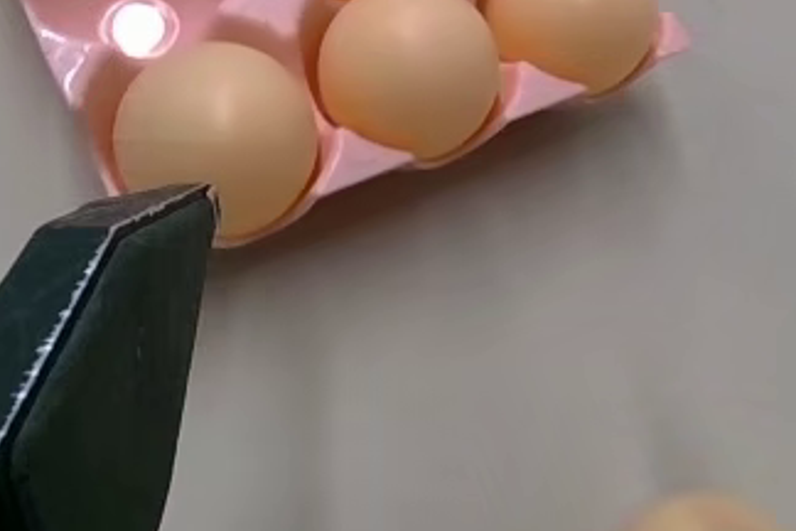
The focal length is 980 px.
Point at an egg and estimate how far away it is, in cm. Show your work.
Position in the image: (219, 119)
Opposite edges: (130, 88), (311, 179)
Apparent size = sqrt((311 - 130)**2 + (179 - 88)**2) = 203 px
Real size ~ 3.9 cm
Depth = focal length * real size / apparent size = 980 * 3.9 / 203 = 18.8 cm
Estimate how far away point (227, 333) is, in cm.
19.3
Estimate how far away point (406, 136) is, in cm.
19.7
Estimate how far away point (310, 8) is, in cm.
21.0
